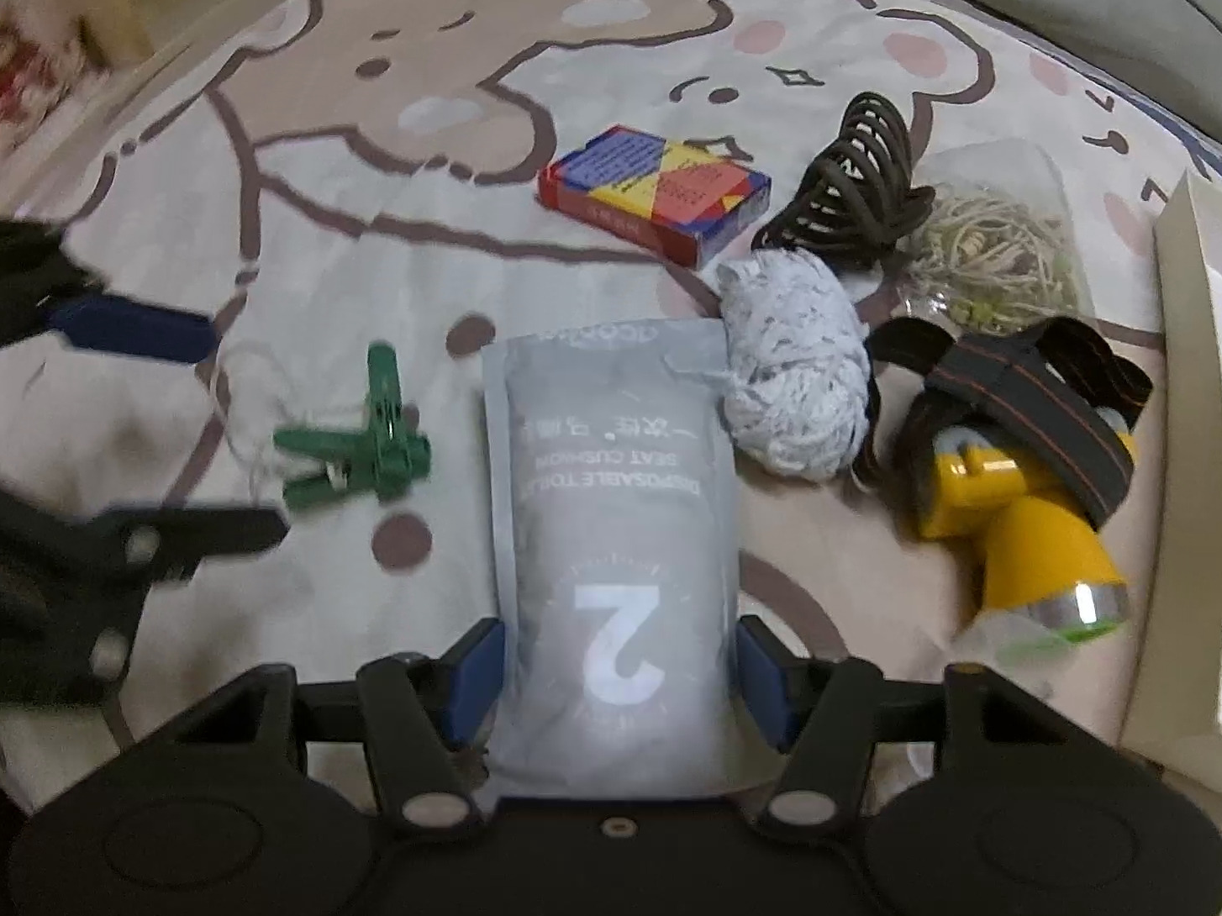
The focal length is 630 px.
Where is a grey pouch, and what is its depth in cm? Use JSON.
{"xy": [612, 532], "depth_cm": 14.0}
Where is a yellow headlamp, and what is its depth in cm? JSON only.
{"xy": [1032, 523], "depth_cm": 15.4}
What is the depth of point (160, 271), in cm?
25.2
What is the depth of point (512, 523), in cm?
14.8
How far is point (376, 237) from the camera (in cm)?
25.4
